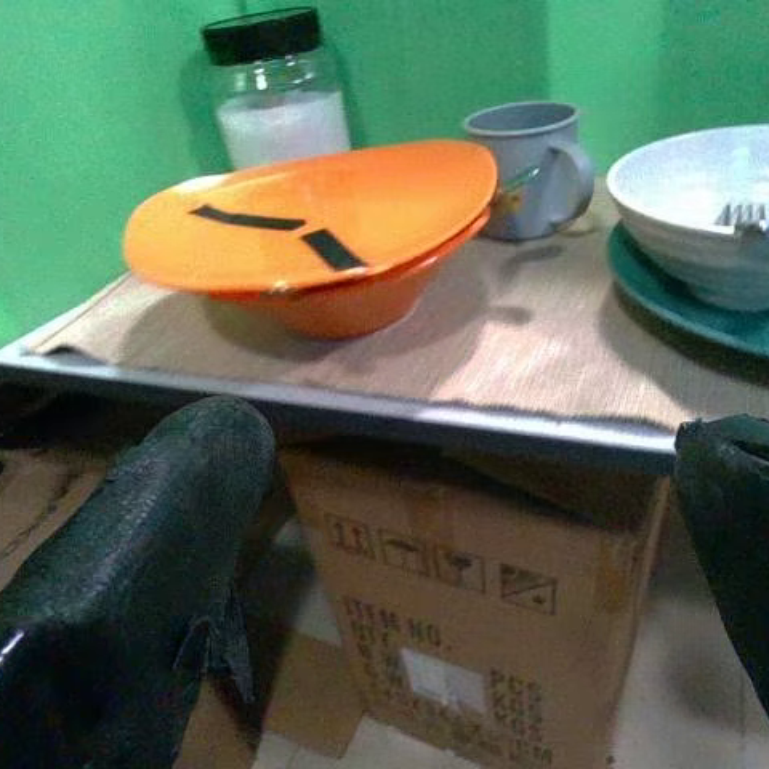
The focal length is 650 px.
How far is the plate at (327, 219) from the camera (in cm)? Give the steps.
True span ~ 20.8 cm
Opposite edges: (124, 252), (492, 194)
Apparent span = sqrt((492 - 124)**2 + (252 - 194)**2) = 373 px
Distance from the camera = focal length * true span / apparent span = 650 * 20.8 / 373 = 36.2 cm
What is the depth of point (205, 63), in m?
0.55
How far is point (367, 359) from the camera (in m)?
0.36
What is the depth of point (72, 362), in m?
0.42
